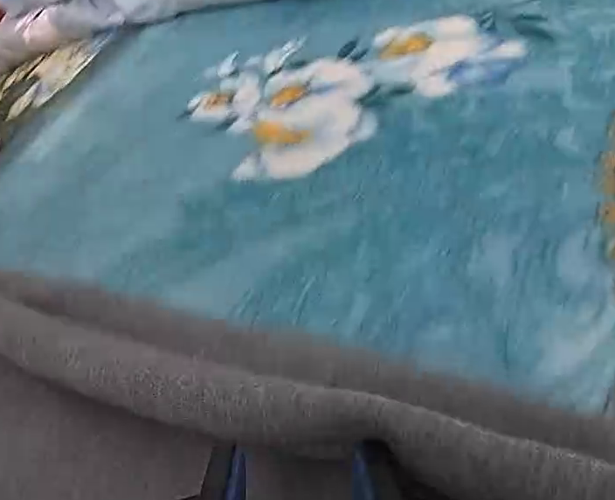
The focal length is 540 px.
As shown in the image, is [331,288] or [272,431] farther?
[331,288]

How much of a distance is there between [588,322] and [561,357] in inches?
0.58

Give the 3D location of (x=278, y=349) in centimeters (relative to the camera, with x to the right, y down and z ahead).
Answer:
(-0.9, 3.1, 16.8)

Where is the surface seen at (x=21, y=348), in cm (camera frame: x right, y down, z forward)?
(-11.9, 3.8, 19.8)

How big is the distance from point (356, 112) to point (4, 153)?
43.5 centimetres

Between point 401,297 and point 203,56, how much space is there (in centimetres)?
31.7

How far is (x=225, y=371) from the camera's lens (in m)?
0.156

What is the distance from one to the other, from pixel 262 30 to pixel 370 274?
11.18 inches

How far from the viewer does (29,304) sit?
8.82 inches

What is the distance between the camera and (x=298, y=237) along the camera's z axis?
0.227 metres

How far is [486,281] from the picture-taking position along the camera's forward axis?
173 mm

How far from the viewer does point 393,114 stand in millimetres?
255

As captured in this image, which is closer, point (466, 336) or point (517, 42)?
point (466, 336)

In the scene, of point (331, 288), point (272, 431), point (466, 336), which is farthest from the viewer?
point (331, 288)

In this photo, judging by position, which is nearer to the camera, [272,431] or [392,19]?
[272,431]

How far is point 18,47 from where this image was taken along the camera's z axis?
0.724m

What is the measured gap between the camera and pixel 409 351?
6.61 inches

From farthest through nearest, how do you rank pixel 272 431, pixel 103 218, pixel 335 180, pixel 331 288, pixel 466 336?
pixel 103 218, pixel 335 180, pixel 331 288, pixel 466 336, pixel 272 431

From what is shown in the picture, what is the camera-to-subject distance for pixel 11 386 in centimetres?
21.6

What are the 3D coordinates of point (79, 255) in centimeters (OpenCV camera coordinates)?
(-13.5, 0.1, 30.0)

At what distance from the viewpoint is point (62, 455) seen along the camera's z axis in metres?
0.183
